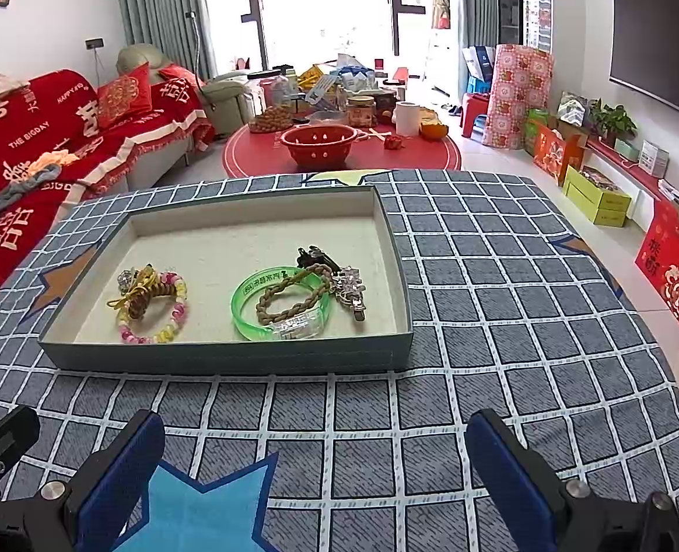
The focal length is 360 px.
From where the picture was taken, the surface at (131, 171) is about one hundred thirty-six centimetres away.
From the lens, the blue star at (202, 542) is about fourteen centimetres away.
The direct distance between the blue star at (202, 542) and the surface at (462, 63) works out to three hundred fifty centimetres.
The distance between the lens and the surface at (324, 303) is twenty-six centimetres.
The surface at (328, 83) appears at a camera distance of one hundred eighteen centimetres.
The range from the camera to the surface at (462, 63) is two hundred seventy centimetres.
